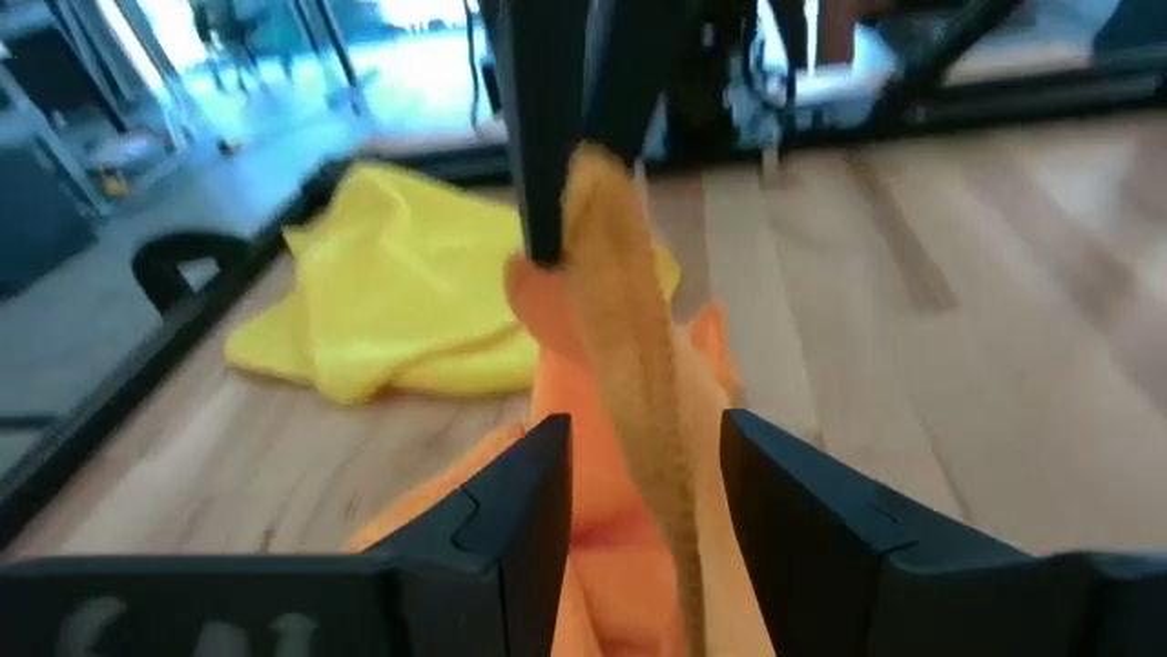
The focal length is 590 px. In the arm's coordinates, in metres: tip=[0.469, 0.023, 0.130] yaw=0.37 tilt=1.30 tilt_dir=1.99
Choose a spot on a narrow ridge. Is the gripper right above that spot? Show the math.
Narrow ridge: pixel (637, 365)
Going straight down, the gripper lands at: (643, 437)
Offset right in the image: about 0.002 m
Offset up in the image: about -0.004 m
Image right, in the arm's axes = (cos(yaw), sin(yaw)) = (cos(0.37), sin(0.37)) = (0.932, 0.362)
Image up, in the arm's axes = (-sin(yaw), cos(yaw)) = (-0.362, 0.932)
Move = offset right * image right + offset up * image up = 0.002 * (0.932, 0.362) + (-0.004) * (-0.362, 0.932) = (0.003, -0.003) m
Target = tip + move = (0.469, 0.023) + (0.003, -0.003) = (0.472, 0.020) m
Length of the move = sqrt(0.003^2 + (-0.003)^2) = 0.004 m
Lined up (within 0.02 m)? 0.004 < 0.02, so yes
